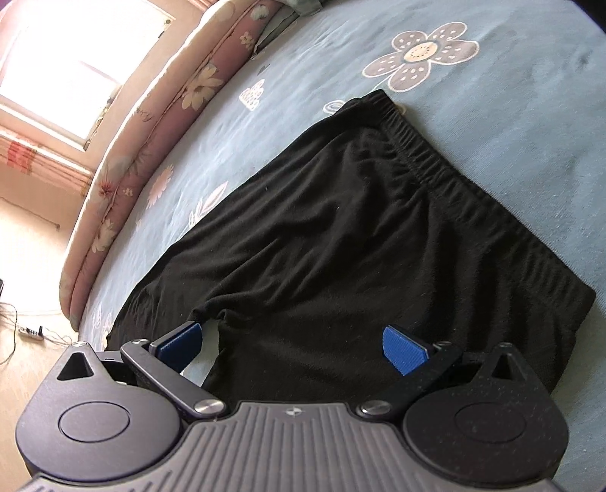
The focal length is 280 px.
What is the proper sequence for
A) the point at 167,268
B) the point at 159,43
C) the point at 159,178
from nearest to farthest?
the point at 167,268 → the point at 159,178 → the point at 159,43

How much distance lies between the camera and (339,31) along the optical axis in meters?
0.394

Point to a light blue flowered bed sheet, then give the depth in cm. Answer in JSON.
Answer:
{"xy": [511, 113], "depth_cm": 16.0}

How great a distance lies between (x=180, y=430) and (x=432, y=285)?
16.5 cm

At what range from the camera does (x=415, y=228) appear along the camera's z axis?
0.189 meters

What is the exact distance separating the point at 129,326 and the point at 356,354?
53.3 centimetres

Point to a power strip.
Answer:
(32,331)

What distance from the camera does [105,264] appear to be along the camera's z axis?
97.7 centimetres

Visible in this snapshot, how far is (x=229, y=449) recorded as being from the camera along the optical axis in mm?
44

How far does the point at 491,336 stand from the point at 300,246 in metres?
0.179

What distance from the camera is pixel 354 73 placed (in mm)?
321

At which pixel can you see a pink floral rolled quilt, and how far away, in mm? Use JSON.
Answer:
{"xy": [151, 125], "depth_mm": 763}

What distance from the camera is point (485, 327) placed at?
136mm

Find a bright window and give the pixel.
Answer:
[76, 56]

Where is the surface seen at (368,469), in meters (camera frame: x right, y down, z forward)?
(0.013, 0.037, 0.038)

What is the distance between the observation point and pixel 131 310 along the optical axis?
0.547 meters

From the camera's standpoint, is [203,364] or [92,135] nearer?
[203,364]

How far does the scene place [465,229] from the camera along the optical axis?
16.0 cm

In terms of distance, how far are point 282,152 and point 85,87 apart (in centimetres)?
259.3

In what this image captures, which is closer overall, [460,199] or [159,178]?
[460,199]

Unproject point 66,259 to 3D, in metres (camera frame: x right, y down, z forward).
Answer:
(-1.082, -0.008, 1.019)
